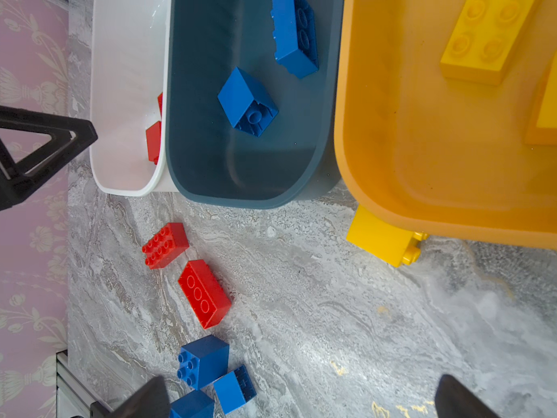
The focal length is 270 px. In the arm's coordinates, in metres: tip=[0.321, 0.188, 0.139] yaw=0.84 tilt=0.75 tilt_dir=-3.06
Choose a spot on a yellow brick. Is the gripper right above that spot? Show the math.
Yellow brick: at (492, 22)
Spot straight below the gripper: (394, 312)
Offset right in the picture ~ 0.061 m
Offset up in the picture ~ 0.157 m
Picture right, in the arm's axes = (cos(yaw), sin(yaw)) = (cos(0.84), sin(0.84)) = (0.667, 0.745)
Picture up, in the arm's axes = (-sin(yaw), cos(yaw)) = (-0.745, 0.667)
Move = offset right * picture right + offset up * picture up = 0.061 * (0.667, 0.745) + 0.157 * (-0.745, 0.667) = (-0.076, 0.150) m
Goal = tip + move = (0.321, 0.188) + (-0.076, 0.150) = (0.245, 0.338) m
Distance to move = sqrt((-0.076)**2 + 0.150**2) = 0.168 m
Lined up (within 0.02 m)? 0.168 >= 0.02, so no
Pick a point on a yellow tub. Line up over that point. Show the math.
Yellow tub: at (441, 168)
Spot straight below the gripper: (394, 312)
Offset right in the picture ~ 0.033 m
Offset up in the picture ~ 0.092 m
Picture right, in the arm's axes = (cos(yaw), sin(yaw)) = (cos(0.84), sin(0.84)) = (0.667, 0.745)
Picture up, in the arm's axes = (-sin(yaw), cos(yaw)) = (-0.745, 0.667)
Move = offset right * picture right + offset up * picture up = 0.033 * (0.667, 0.745) + 0.092 * (-0.745, 0.667) = (-0.047, 0.086) m
Goal = tip + move = (0.321, 0.188) + (-0.047, 0.086) = (0.274, 0.274) m
Distance to move = sqrt((-0.047)**2 + 0.086**2) = 0.098 m
Lined up to begin with (within 0.02 m)? 0.098 >= 0.02, so no
